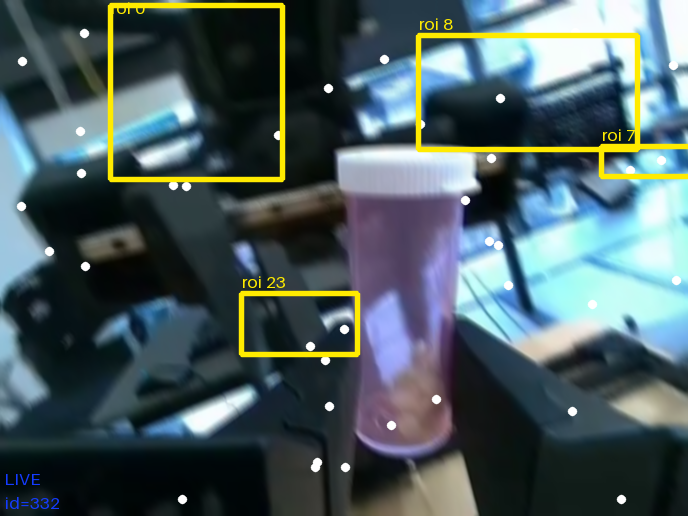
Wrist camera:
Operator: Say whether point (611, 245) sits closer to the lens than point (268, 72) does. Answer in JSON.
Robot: {"value": false}
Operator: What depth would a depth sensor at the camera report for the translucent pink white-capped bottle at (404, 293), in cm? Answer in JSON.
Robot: {"value_cm": 9.1}
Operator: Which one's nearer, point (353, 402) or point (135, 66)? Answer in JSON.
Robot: {"value": "point (353, 402)"}
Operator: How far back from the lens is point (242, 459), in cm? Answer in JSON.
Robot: {"value_cm": 3.5}
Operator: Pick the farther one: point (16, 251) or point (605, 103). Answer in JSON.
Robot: {"value": "point (16, 251)"}
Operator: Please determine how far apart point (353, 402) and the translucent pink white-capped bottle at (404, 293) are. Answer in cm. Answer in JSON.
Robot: {"value_cm": 2.3}
